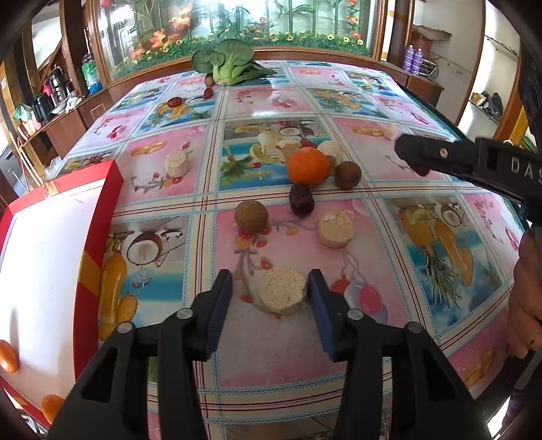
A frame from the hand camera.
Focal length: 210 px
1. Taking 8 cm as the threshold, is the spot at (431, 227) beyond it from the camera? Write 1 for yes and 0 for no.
1
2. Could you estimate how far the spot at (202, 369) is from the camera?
The depth is 0.093 m.
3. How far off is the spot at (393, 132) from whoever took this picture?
Roughly 0.243 m from the viewpoint.
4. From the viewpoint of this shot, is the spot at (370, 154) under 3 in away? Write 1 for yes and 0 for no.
0
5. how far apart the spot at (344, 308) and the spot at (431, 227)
That's roughly 0.140 m.
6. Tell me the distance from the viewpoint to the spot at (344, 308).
I'd estimate 0.082 m.
